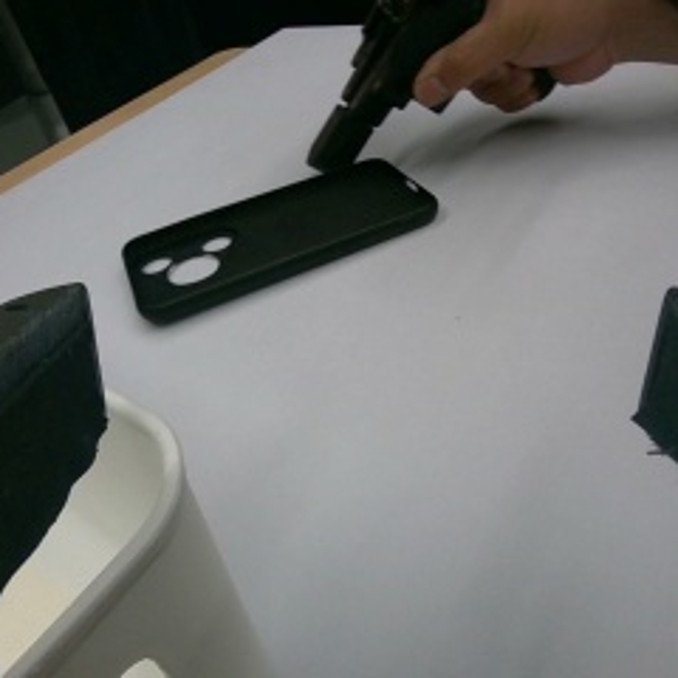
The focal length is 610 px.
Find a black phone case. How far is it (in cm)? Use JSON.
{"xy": [269, 235], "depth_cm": 34.4}
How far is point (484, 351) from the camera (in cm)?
24.7
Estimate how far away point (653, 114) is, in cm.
37.5
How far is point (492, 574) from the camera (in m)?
0.18
